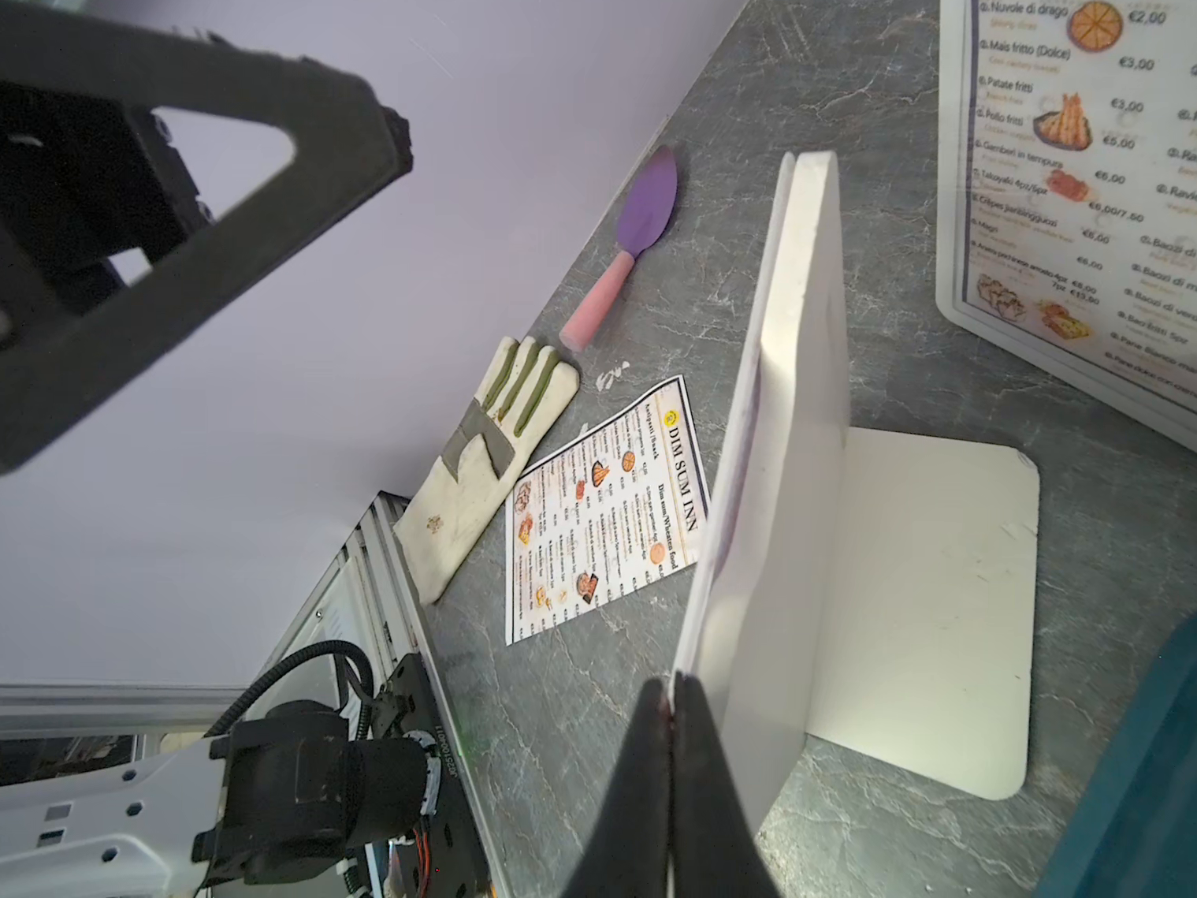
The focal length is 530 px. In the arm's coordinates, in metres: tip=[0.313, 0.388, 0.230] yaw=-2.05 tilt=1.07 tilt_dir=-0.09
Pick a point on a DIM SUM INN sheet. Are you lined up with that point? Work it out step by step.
DIM SUM INN sheet: at (605, 512)
Where the gripper would land if lowered vertically: (925, 717)
Error right in the image: about -0.207 m
Error up in the image: about 0.130 m
Image right, in the arm's axes = (cos(yaw), sin(yaw)) = (cos(-2.05), sin(-2.05)) = (-0.461, -0.887)
Image up, in the arm's axes = (-sin(yaw), cos(yaw)) = (0.887, -0.461)
Move = error right * image right + error up * image up = -0.207 * (-0.461, -0.887) + 0.130 * (0.887, -0.461) = (0.211, 0.124) m
Goal = tip + move = (0.313, 0.388) + (0.211, 0.124) = (0.524, 0.512) m
Distance to move = sqrt(0.211^2 + 0.124^2) = 0.245 m
Lined up (within 0.02 m)? 0.245 >= 0.02, so no
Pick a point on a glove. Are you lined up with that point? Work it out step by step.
Glove: at (526, 390)
Where the gripper would land if lowered vertically: (925, 717)
Error right in the image: about -0.303 m
Error up in the image: about 0.256 m
Image right, in the arm's axes = (cos(yaw), sin(yaw)) = (cos(-2.05), sin(-2.05)) = (-0.461, -0.887)
Image up, in the arm's axes = (-sin(yaw), cos(yaw)) = (0.887, -0.461)
Move = error right * image right + error up * image up = -0.303 * (-0.461, -0.887) + 0.256 * (0.887, -0.461) = (0.367, 0.151) m
Goal = tip + move = (0.313, 0.388) + (0.367, 0.151) = (0.680, 0.539) m
Distance to move = sqrt(0.367^2 + 0.151^2) = 0.397 m
Lined up (within 0.02 m)? 0.397 >= 0.02, so no
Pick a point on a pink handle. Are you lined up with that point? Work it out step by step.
Pink handle: at (600, 298)
Where the gripper would land if lowered vertically: (925, 717)
Error right in the image: about -0.206 m
Error up in the image: about 0.309 m
Image right, in the arm's axes = (cos(yaw), sin(yaw)) = (cos(-2.05), sin(-2.05)) = (-0.461, -0.887)
Image up, in the arm's axes = (-sin(yaw), cos(yaw)) = (0.887, -0.461)
Move = error right * image right + error up * image up = -0.206 * (-0.461, -0.887) + 0.309 * (0.887, -0.461) = (0.369, 0.040) m
Goal = tip + move = (0.313, 0.388) + (0.369, 0.040) = (0.682, 0.428) m
Distance to move = sqrt(0.369^2 + 0.040^2) = 0.371 m
Lined up (within 0.02 m)? 0.371 >= 0.02, so no
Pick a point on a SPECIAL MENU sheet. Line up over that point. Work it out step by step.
SPECIAL MENU sheet: at (1188, 232)
Where the gripper would land if lowered vertically: (925, 717)
Error right in the image: about 0.131 m
Error up in the image: about 0.137 m
Image right, in the arm's axes = (cos(yaw), sin(yaw)) = (cos(-2.05), sin(-2.05)) = (-0.461, -0.887)
Image up, in the arm's axes = (-sin(yaw), cos(yaw)) = (0.887, -0.461)
Move = error right * image right + error up * image up = 0.131 * (-0.461, -0.887) + 0.137 * (0.887, -0.461) = (0.061, -0.179) m
Goal = tip + move = (0.313, 0.388) + (0.061, -0.179) = (0.374, 0.209) m
Distance to move = sqrt(0.061^2 + (-0.179)^2) = 0.189 m
Lined up to begin with (within 0.02 m)? 0.189 >= 0.02, so no
